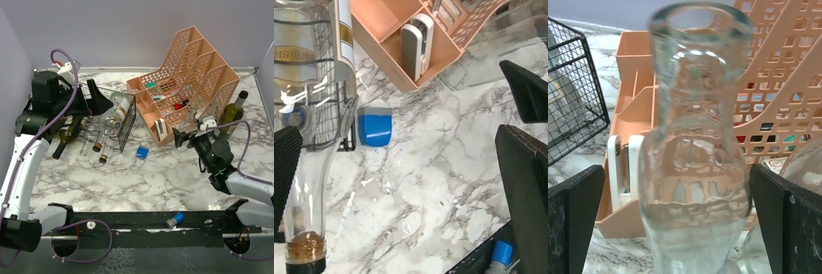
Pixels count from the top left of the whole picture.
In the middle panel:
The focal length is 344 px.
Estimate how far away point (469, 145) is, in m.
0.561
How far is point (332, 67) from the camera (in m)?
0.254
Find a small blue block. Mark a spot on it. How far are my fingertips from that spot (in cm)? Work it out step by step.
Where the fingertips would meet: pixel (397, 132), depth ≈ 14.9 cm
Small blue block: pixel (375, 126), depth ≈ 45.2 cm
Ahead = object depth - fingertip depth = 45.2 - 14.9 = 30.3 cm
Right of the fingertips ≈ -4.4 cm
Down from the fingertips ≈ 3.0 cm
Distance = √(ahead² + right² + down²) = √(30.3² + (-4.4)² + 3.0²) = 30.8 cm
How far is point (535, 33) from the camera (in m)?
0.460
